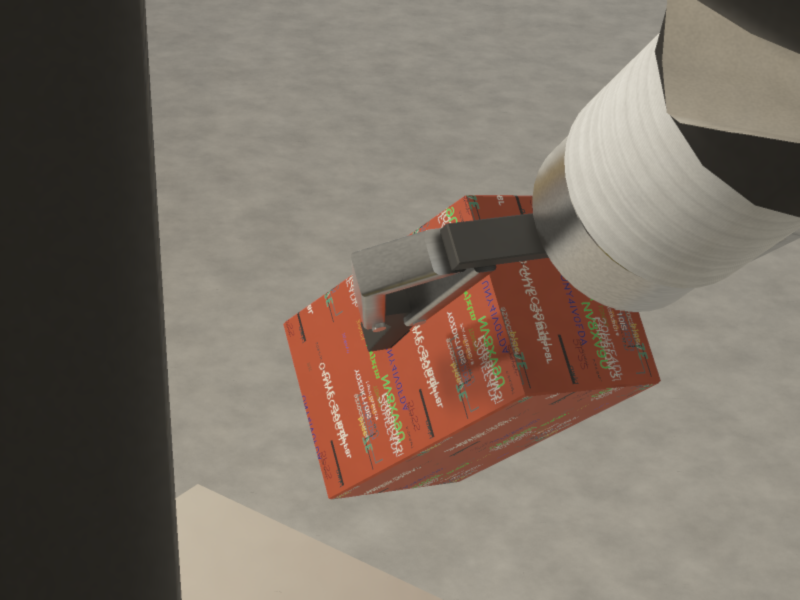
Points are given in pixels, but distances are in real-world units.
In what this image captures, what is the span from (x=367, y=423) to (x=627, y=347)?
0.346ft

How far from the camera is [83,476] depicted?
0.24 meters

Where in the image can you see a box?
[462,372]

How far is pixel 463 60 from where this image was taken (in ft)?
10.55

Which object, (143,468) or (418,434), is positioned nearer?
(143,468)

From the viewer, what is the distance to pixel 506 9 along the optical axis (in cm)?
352.4

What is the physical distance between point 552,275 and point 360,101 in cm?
241.0

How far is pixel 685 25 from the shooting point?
0.38 m

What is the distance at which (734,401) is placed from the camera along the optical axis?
2106mm

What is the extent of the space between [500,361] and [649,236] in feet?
0.38

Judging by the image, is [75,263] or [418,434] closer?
[75,263]

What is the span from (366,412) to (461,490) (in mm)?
1263

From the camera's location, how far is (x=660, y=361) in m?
2.19

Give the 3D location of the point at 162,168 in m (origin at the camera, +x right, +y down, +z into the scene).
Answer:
(-0.380, -0.210, 2.665)

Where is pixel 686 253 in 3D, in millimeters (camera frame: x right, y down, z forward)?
(83, -13, 481)

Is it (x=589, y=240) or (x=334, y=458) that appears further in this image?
(x=334, y=458)

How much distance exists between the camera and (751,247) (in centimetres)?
47.8

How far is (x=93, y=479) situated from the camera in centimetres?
24.7
